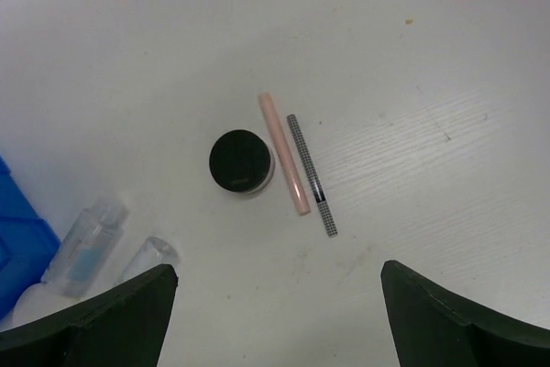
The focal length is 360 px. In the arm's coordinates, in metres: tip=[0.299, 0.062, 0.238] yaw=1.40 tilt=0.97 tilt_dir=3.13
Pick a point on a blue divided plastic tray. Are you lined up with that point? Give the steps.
Blue divided plastic tray: pixel (27, 243)
Where the gripper would land if lowered vertically: (337, 258)
Error right in the image ≈ -0.324 m
Error up in the image ≈ 0.020 m
Image right, in the arm's axes = (cos(yaw), sin(yaw)) = (cos(1.40), sin(1.40)) = (0.170, 0.985)
Image up, in the arm's axes = (-sin(yaw), cos(yaw)) = (-0.985, 0.170)
Move = error right · image right + error up · image up = -0.324 · (0.170, 0.985) + 0.020 · (-0.985, 0.170) = (-0.075, -0.316) m
Target = tip + move = (0.299, 0.062) + (-0.075, -0.316) = (0.224, -0.254) m
Distance to move = √((-0.075)² + (-0.316)²) = 0.325 m
Lined up (within 0.02 m)? 0.325 ≥ 0.02, so no
